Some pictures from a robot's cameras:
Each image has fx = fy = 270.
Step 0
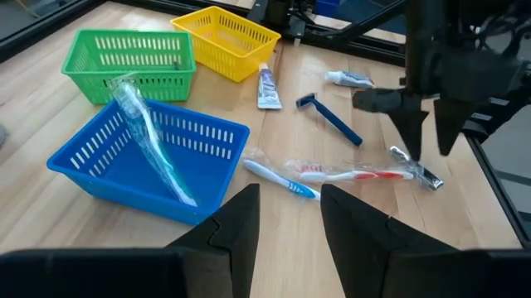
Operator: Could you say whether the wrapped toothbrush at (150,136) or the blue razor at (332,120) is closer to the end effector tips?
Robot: The wrapped toothbrush.
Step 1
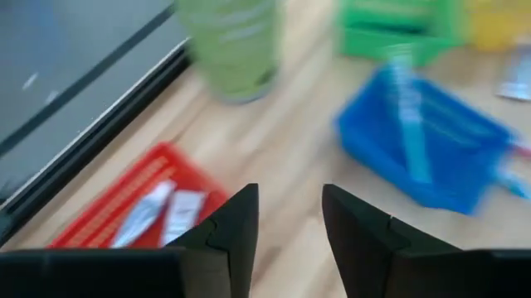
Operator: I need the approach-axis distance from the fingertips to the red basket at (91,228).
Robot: ~125 mm.
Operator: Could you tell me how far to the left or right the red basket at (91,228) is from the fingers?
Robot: Left 185 mm.
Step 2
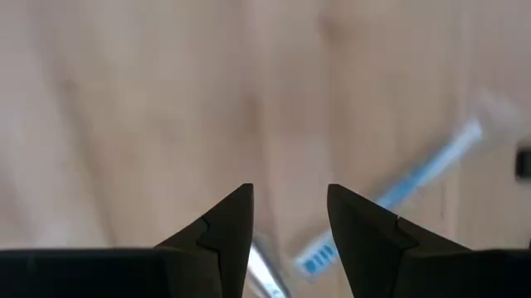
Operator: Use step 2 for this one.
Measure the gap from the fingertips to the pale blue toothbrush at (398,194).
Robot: ~126 mm.
